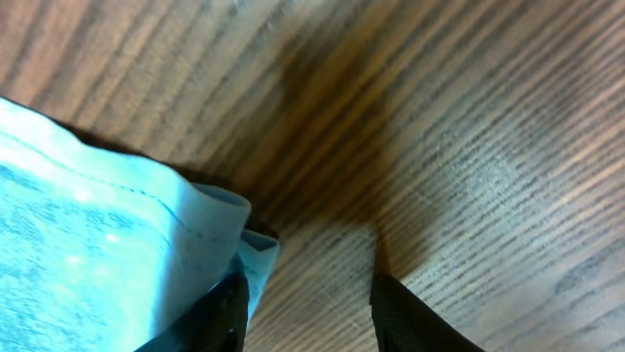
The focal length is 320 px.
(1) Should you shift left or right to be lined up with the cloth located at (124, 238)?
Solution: left
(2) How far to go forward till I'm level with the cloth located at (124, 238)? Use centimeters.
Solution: ~0.6 cm
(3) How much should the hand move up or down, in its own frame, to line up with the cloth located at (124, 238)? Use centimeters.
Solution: 1.4 cm up
